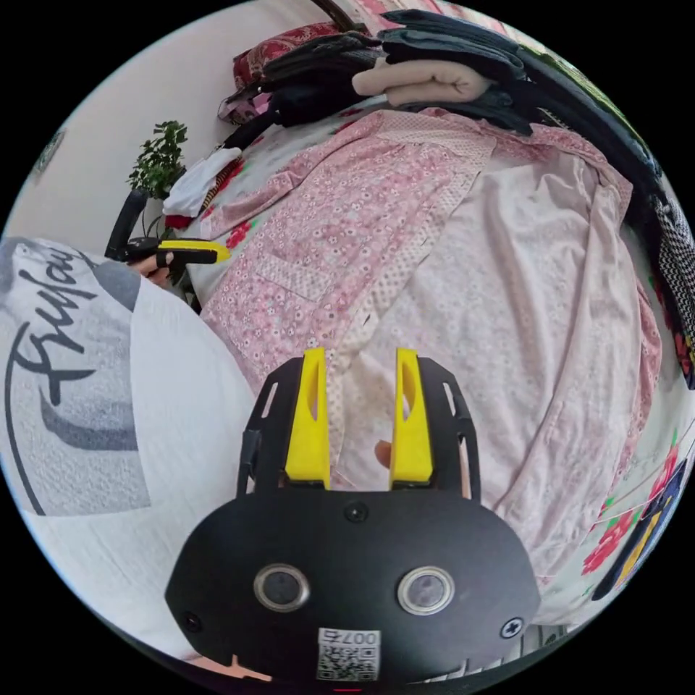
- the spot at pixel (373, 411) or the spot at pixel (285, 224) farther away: the spot at pixel (285, 224)
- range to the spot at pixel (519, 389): 139 millimeters
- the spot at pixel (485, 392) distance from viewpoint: 151 millimeters
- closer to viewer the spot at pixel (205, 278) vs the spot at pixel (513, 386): the spot at pixel (513, 386)
